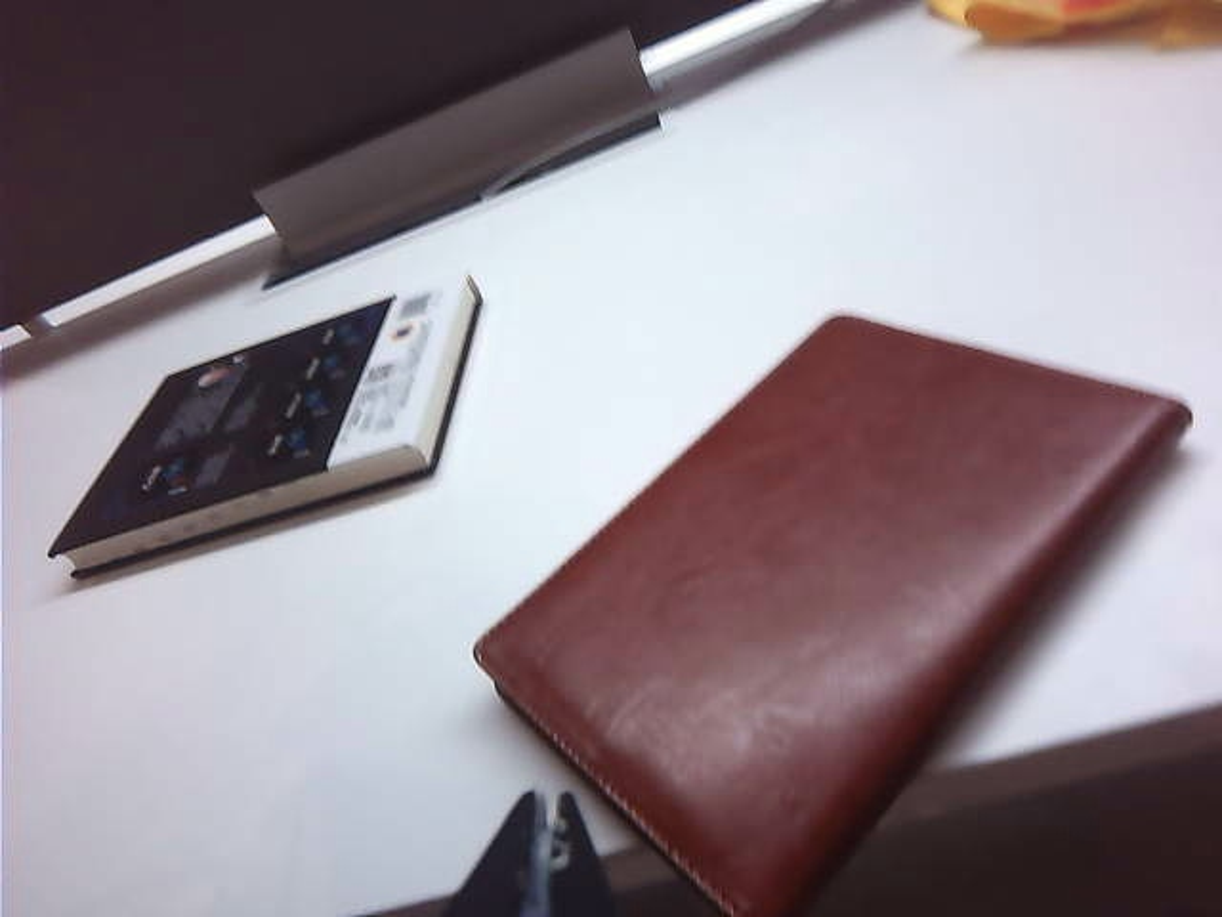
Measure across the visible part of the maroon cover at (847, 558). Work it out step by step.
Physical size ≈ 21.1 cm
Opposite edges: (612, 799), (1036, 366)
Size in pixels = √((1036 − 612)² + (799 − 366)²) = 606 px
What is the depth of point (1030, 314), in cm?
37.2
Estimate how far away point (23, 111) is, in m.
0.761
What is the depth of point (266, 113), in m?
0.777
